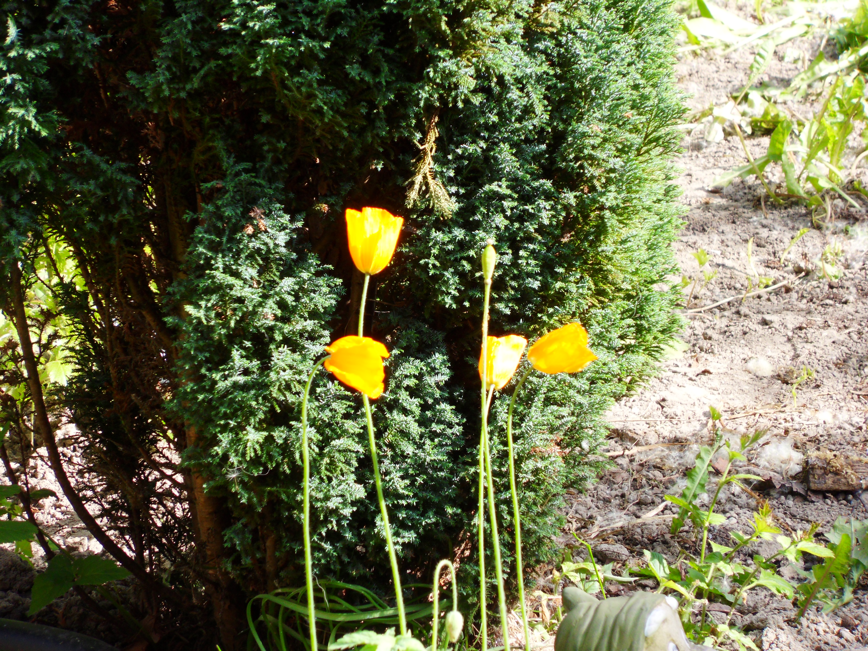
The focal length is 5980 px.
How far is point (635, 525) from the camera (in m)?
4.15
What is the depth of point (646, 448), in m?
4.32
